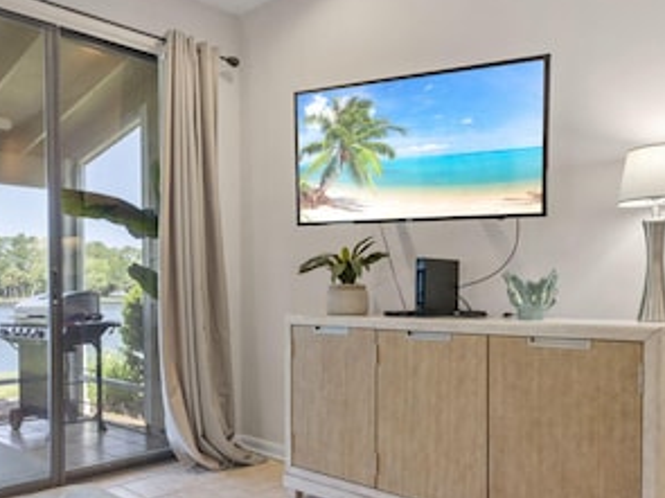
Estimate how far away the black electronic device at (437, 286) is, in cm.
268.2
